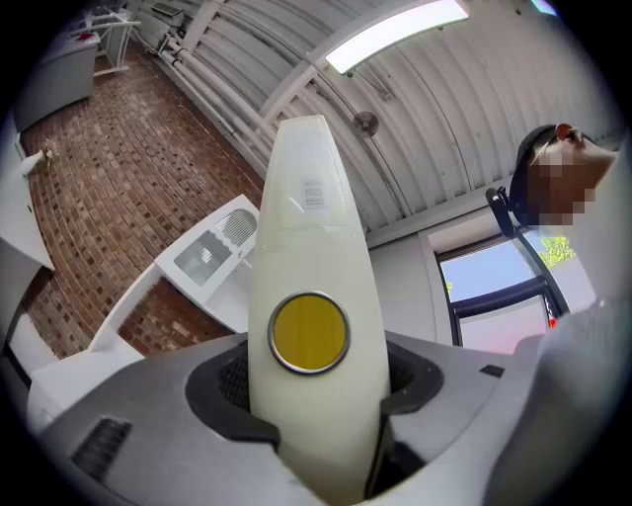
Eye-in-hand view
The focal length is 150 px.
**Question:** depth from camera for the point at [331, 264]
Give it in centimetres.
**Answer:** Around 9.6cm.

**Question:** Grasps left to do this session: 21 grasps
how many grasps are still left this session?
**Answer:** There are 21 grasps left.

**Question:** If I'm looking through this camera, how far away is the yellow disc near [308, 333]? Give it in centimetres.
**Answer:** Around 7.5cm.

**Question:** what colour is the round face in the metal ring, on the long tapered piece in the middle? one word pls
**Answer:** Yellow

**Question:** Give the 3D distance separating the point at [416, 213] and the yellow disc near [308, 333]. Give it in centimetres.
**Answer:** Around 209.0cm.

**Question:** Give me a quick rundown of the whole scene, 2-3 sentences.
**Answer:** A fisheye view of an indoor space with a brick wall on the left and a ribbed white ceiling above. A long pale tapered piece with a round yellow face and a barcode label sticks up in the centre from a grey mount. A person with a pixelated face is at the right, near a window.

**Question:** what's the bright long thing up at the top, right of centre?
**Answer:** It's a ceiling light that's switched on.

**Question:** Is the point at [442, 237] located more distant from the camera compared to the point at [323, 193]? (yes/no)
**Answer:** Yes.

